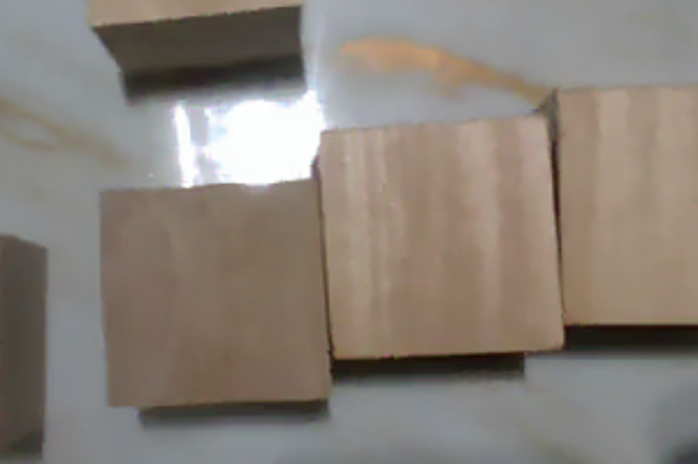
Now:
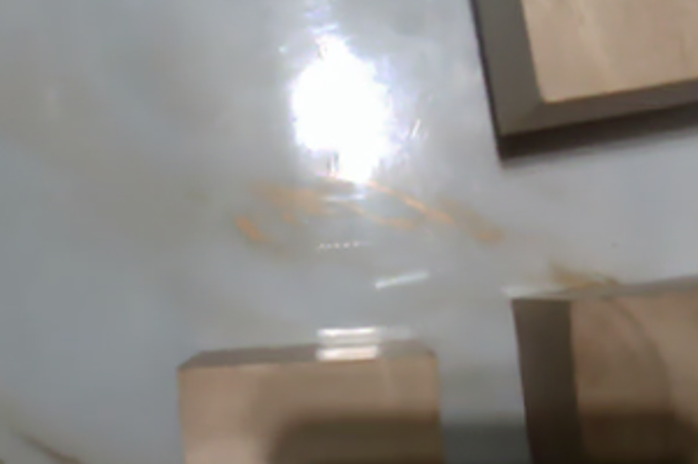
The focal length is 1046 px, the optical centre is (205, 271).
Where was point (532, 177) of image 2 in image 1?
[150, 113]
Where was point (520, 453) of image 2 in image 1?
hidden
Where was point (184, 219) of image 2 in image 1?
out of view
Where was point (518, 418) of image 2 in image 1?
hidden
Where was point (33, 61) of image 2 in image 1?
out of view
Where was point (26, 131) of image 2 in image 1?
out of view
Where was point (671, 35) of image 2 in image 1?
out of view
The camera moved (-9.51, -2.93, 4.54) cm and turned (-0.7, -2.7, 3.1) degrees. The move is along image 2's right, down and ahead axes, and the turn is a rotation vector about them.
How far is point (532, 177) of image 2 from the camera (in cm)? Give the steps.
In image 1: (150, 113)
Lens distortion: small
Corrected for the turn = (150, 113) rotated by (0.7, 2.7, -3.1) degrees = (190, 102)
Parallax in x = 190 - 532 = -342 px
Pixels from centre = 190 - 205 = -15 px
Depth = (focal length * move right - pixels from centre * move ahead) / parallax = (1046 * (-9.51) - (-15) * 4.54) / (-342) = (-9947.46 - (-68.1)) / (-342) = -9879.36 / (-342) = 28.9 cm
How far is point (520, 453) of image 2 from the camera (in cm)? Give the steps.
In image 1: hidden, so can't triangulate
Estimated depth ≈ 29.1 cm
